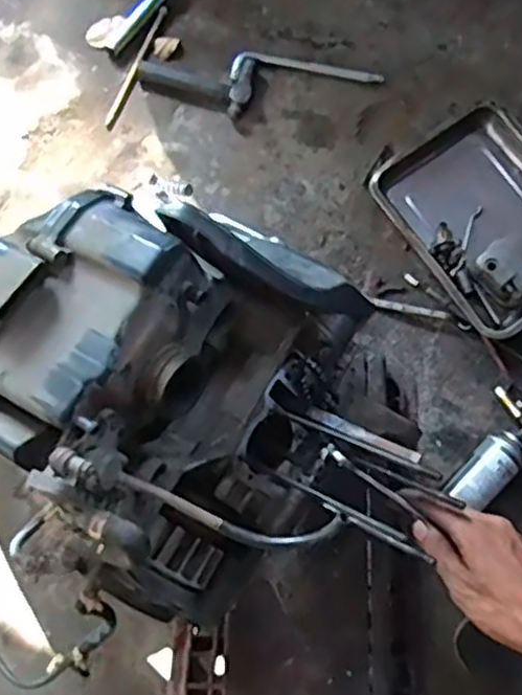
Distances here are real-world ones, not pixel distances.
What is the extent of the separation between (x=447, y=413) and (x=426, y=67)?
62.9 cm

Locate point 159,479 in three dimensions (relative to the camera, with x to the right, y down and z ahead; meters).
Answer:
(-0.081, 0.106, 0.570)

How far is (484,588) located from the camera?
0.513 m

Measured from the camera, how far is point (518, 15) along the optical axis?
3.950 feet

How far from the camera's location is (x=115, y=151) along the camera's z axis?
47.97 inches

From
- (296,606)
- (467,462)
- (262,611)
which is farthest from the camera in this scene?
(467,462)

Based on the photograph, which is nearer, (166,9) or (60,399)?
(60,399)

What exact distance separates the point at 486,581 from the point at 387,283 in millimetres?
711

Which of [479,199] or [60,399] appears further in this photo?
[479,199]

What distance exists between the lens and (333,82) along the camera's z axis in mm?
1232

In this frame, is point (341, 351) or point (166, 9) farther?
point (166, 9)

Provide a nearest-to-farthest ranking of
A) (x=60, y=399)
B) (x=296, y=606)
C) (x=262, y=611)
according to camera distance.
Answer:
(x=60, y=399)
(x=296, y=606)
(x=262, y=611)

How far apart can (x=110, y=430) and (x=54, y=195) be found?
0.774m

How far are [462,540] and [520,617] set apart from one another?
65mm

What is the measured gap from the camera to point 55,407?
498 millimetres

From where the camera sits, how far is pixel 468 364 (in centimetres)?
112.1

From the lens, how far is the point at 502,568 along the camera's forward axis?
51.5 centimetres

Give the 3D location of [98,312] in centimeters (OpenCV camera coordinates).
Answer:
(-11.8, -2.6, 51.8)

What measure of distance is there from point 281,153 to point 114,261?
75.9 cm

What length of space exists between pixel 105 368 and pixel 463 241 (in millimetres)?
810

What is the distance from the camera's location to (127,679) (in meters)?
1.034

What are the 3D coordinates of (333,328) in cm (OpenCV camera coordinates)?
(6.7, -1.8, 65.7)

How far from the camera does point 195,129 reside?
1230 millimetres
